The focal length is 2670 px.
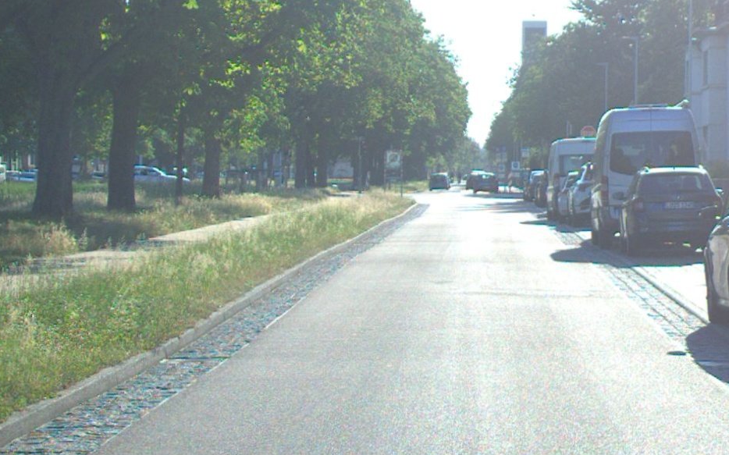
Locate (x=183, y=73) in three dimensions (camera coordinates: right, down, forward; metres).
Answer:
(-4.36, -3.67, 64.51)

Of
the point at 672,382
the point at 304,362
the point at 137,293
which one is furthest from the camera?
the point at 137,293

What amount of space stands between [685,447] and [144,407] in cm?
434

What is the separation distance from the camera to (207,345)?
923 inches

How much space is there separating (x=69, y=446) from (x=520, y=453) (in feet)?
8.55

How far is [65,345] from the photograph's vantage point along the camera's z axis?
20.8 meters

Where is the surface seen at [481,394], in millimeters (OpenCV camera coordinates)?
(783, 1111, 17894)

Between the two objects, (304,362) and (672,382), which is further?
(304,362)

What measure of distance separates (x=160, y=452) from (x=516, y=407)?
3.25 m

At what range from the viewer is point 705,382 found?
761 inches

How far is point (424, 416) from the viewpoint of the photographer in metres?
16.1

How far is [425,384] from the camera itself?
739 inches

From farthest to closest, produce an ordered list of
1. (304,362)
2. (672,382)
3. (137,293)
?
1. (137,293)
2. (304,362)
3. (672,382)

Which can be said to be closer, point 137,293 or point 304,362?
point 304,362

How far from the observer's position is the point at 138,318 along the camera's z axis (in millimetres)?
24390

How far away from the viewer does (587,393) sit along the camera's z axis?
1810 cm

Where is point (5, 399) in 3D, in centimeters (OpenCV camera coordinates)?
(-213, 101, 1601)

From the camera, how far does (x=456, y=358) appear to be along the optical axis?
21409 millimetres

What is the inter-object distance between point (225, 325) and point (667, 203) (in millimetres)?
20012

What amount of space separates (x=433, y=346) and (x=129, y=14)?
31880mm

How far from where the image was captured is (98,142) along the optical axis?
54.3m

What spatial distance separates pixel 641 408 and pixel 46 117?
51549 mm
